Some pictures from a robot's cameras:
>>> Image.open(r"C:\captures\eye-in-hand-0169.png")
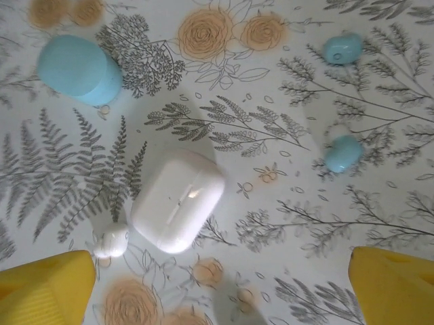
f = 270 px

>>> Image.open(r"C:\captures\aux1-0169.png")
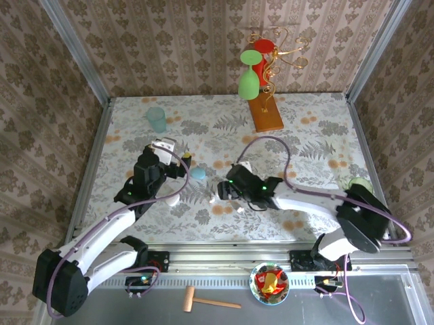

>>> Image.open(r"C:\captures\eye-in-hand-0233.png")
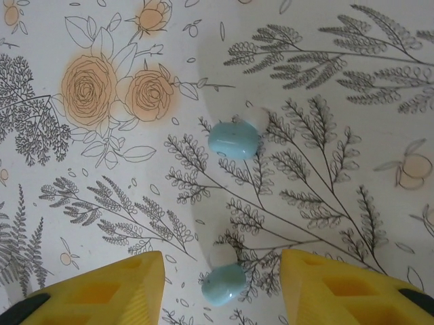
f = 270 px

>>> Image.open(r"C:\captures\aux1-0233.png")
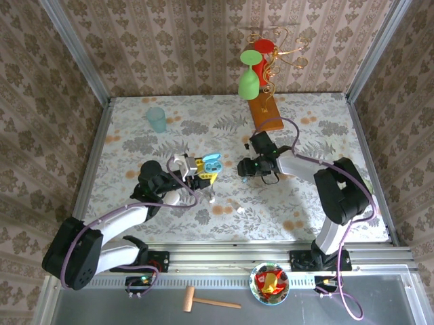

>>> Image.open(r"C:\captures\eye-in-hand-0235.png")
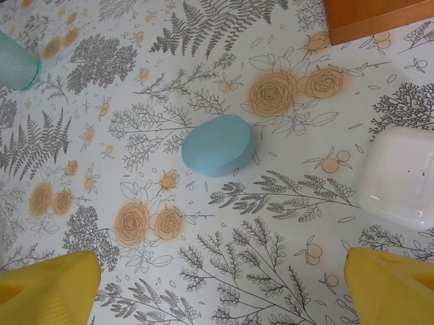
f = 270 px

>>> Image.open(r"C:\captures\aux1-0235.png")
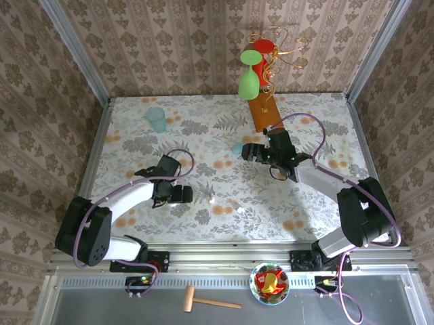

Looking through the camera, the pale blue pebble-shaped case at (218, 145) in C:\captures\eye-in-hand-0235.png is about 201 millimetres away.
